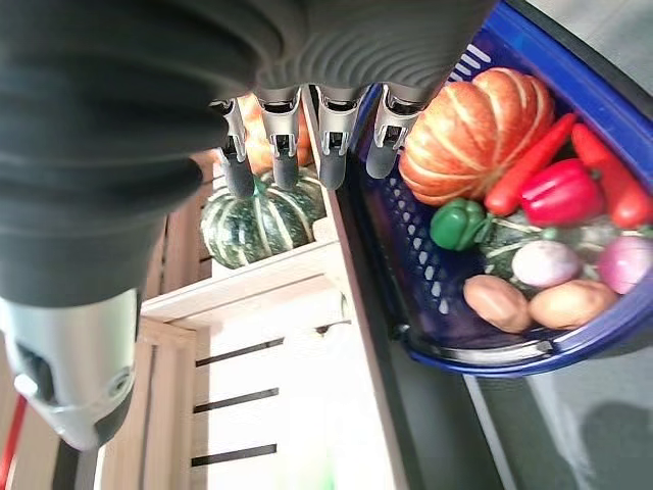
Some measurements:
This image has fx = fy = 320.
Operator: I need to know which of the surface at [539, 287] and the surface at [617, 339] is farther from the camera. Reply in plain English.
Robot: The surface at [539, 287] is farther.
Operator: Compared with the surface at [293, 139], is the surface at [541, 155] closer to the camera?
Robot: No
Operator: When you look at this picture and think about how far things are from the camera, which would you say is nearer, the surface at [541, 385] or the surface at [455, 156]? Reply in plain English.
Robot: Looks like the surface at [455, 156].
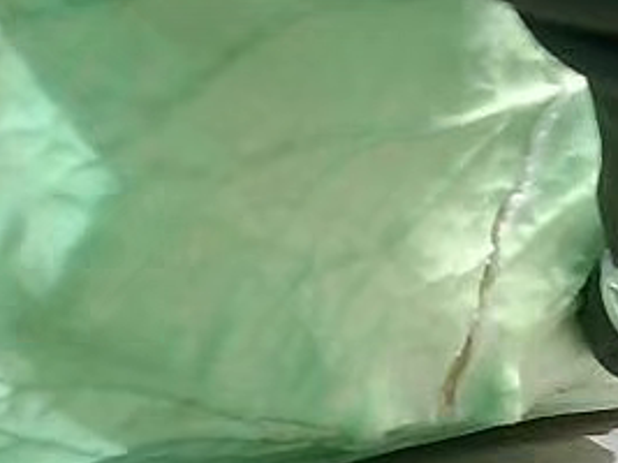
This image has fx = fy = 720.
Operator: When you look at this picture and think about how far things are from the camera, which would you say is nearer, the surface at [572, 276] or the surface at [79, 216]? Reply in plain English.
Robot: Looks like the surface at [79, 216].
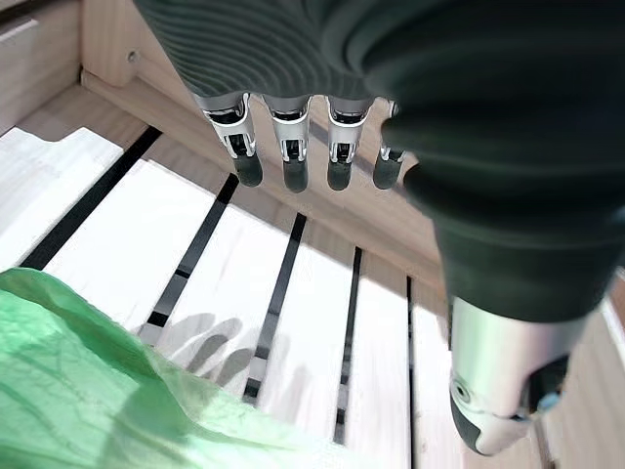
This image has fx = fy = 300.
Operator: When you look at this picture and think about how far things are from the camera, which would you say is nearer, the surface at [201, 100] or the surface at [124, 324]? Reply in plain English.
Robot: Looks like the surface at [201, 100].
